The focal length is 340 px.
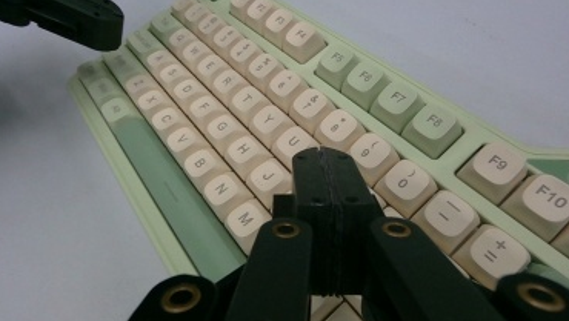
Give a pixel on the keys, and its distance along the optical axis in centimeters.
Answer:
(219, 100), 18.3 centimeters

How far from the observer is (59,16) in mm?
170

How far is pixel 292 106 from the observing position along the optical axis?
0.525 feet

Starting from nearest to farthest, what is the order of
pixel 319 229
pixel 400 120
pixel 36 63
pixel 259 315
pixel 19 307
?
pixel 259 315 < pixel 319 229 < pixel 400 120 < pixel 19 307 < pixel 36 63

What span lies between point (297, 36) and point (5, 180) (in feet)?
0.673

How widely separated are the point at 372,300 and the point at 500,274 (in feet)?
0.214

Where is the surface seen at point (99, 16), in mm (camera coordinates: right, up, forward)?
(-97, 76, 174)

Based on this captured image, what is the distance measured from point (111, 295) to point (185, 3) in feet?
0.597

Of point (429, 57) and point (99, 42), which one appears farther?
point (429, 57)

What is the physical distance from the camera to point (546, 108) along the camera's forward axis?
170mm

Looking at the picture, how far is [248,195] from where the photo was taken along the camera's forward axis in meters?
0.146

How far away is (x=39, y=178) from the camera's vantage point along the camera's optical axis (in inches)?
8.29

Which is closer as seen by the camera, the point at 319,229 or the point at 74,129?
the point at 319,229

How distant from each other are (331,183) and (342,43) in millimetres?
112

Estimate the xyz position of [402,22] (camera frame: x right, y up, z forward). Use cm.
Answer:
(8.1, 9.5, 22.5)

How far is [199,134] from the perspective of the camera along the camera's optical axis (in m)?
0.172

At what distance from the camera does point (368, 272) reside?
0.070 metres

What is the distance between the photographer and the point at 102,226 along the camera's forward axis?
183 mm
